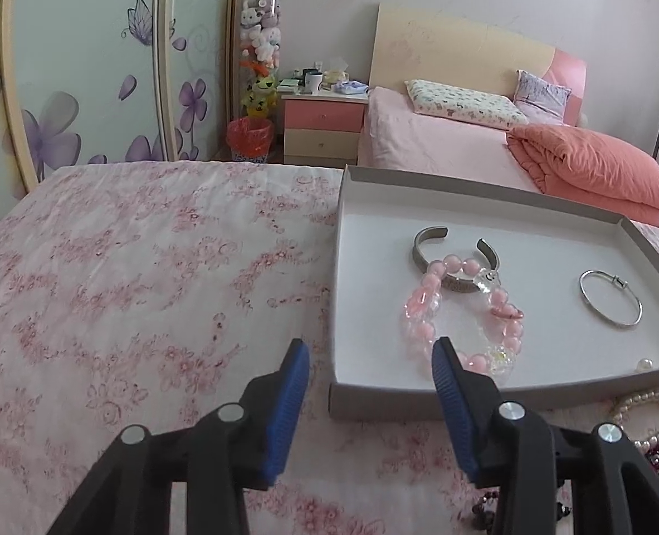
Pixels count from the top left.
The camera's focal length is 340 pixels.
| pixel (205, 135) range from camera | 1762 millimetres |
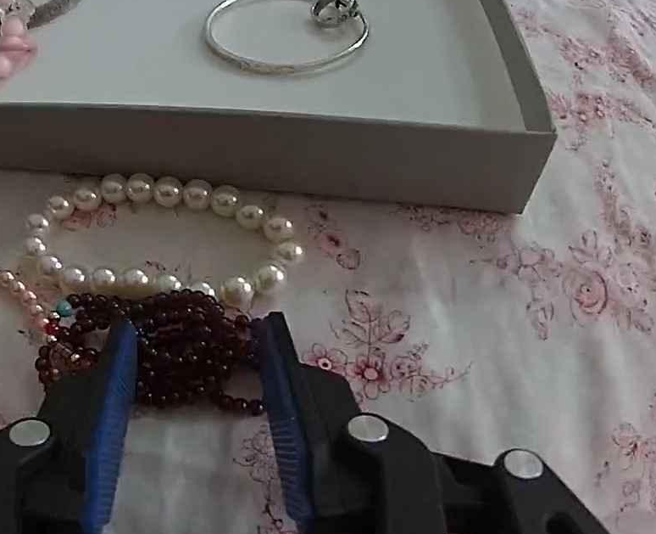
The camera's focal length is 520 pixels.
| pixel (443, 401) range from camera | 133 millimetres |
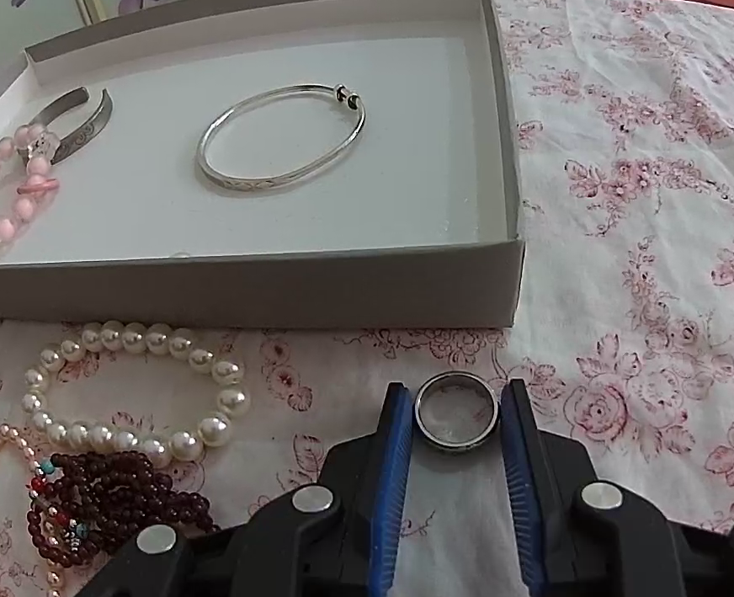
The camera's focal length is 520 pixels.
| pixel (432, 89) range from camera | 217 millimetres |
